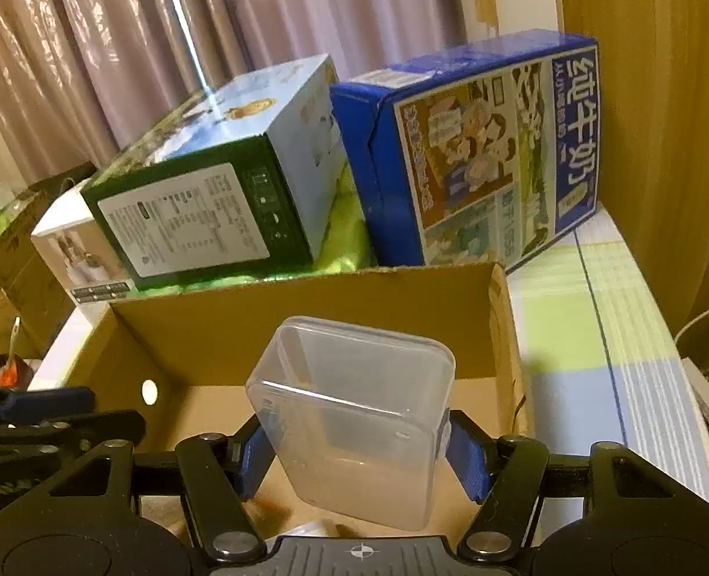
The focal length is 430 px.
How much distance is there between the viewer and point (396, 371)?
10.4cm

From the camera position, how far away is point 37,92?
4.091ft

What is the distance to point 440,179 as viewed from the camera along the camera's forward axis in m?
0.336

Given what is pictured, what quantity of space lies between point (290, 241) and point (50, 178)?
171.0 cm

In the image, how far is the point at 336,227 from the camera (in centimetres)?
40.9

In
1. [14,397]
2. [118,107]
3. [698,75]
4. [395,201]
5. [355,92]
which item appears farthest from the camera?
[118,107]

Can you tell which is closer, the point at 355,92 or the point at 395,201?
the point at 355,92

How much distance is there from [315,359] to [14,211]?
145.3cm

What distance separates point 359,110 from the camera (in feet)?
1.039

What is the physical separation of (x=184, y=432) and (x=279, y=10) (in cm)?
120.9

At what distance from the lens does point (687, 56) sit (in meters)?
0.367

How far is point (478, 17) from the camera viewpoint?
2.402 feet

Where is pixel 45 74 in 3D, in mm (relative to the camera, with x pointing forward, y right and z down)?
(1183, -1171, -832)

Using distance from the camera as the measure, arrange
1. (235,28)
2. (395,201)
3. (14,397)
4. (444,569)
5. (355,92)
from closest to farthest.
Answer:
(444,569)
(14,397)
(355,92)
(395,201)
(235,28)

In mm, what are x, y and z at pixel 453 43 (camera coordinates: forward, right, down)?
(1114, 289, -730)

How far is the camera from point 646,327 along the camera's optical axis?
0.349 metres

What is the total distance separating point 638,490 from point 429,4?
130.3 cm

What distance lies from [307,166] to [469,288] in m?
0.174

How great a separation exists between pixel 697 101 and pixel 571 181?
0.257 meters

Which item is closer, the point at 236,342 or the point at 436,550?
the point at 436,550

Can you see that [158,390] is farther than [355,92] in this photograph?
Yes

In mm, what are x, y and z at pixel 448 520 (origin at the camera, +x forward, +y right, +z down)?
(271, 67, 165)

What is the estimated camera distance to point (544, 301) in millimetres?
407
